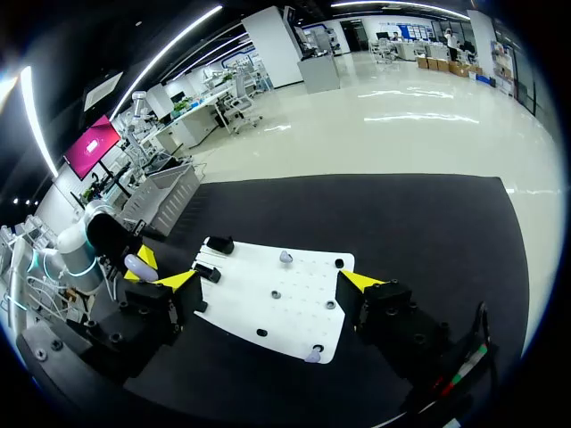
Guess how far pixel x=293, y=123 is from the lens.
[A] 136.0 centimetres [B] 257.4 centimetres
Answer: [B]
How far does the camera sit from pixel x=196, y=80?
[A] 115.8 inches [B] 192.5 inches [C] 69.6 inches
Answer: [B]
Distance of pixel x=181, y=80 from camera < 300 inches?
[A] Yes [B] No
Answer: [A]
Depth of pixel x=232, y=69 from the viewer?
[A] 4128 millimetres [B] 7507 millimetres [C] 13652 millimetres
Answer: [A]
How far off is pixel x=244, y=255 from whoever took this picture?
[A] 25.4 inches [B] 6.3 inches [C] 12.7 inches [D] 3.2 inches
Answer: [C]
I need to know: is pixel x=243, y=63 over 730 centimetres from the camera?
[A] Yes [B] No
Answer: [B]
